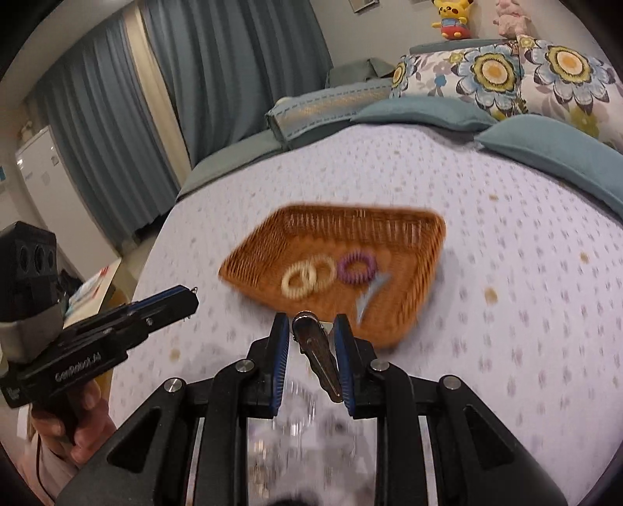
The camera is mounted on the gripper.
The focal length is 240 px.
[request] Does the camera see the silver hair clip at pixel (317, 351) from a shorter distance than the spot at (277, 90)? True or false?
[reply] True.
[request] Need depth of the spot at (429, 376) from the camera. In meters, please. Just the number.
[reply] 0.192
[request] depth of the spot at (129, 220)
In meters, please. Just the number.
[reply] 1.929
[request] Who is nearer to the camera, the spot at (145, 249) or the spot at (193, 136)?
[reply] spot at (193, 136)
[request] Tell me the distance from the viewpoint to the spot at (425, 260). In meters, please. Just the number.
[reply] 0.222
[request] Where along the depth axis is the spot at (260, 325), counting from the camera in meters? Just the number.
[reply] 0.313
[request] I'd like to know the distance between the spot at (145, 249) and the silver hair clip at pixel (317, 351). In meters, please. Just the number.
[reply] 2.528
